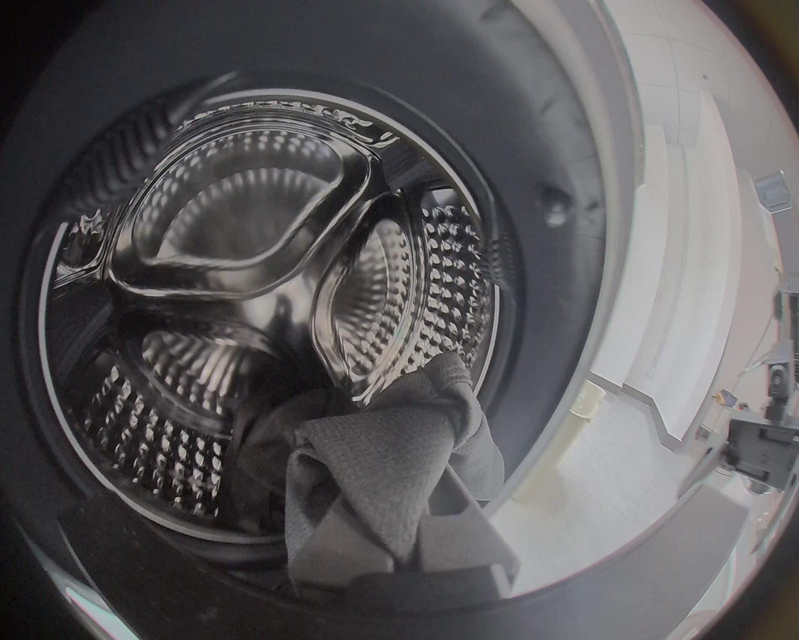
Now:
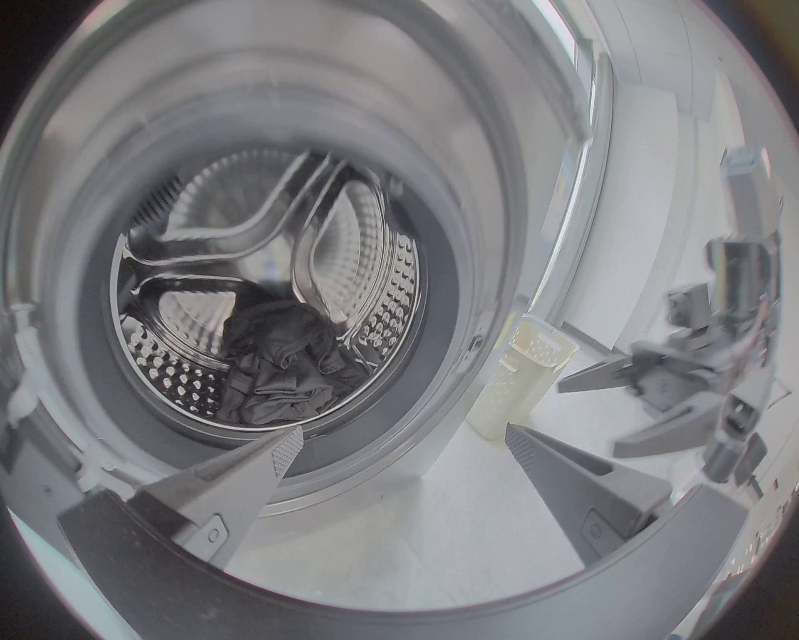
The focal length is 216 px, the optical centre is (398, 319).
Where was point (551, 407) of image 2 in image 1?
[575, 456]
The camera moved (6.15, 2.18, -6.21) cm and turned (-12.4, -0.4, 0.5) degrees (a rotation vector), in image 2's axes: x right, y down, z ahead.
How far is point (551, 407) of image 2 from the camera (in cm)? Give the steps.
In image 1: (575, 456)
Lens distortion: too large to triangulate
Depth by eye ~ 85.1 cm
